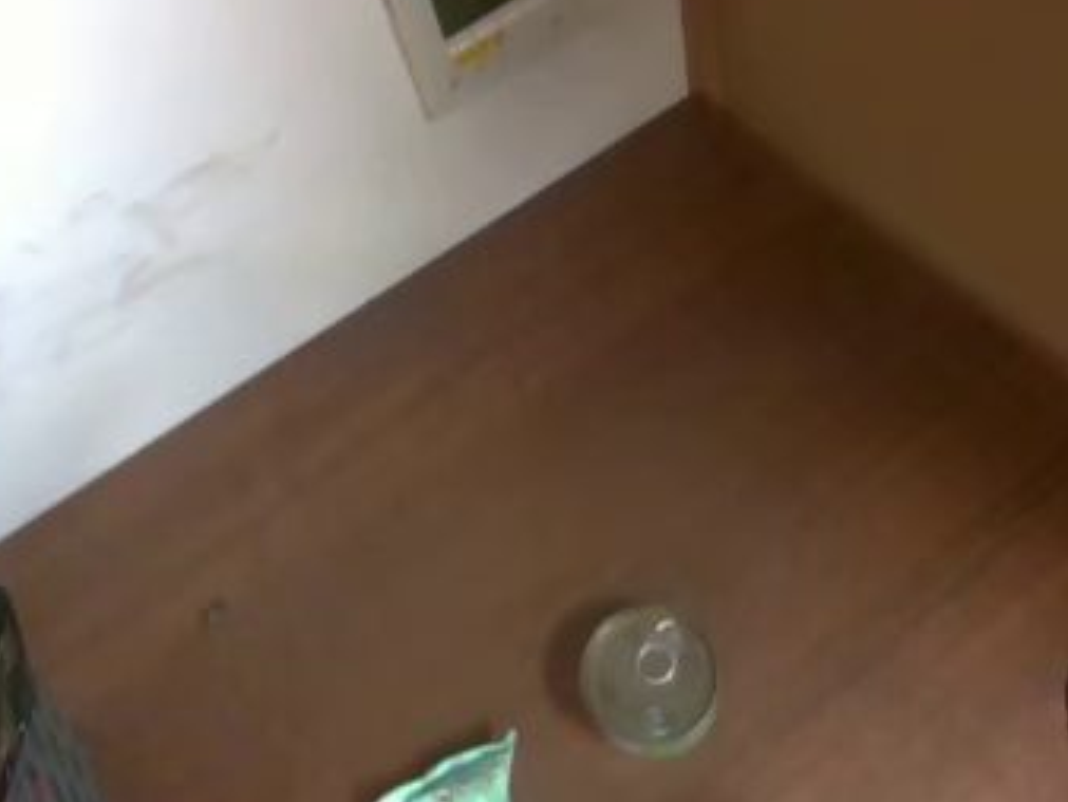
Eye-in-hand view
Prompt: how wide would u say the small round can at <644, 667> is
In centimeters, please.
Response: Something like 7.3 cm.

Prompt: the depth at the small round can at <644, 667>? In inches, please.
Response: I'd estimate 22.2 in.

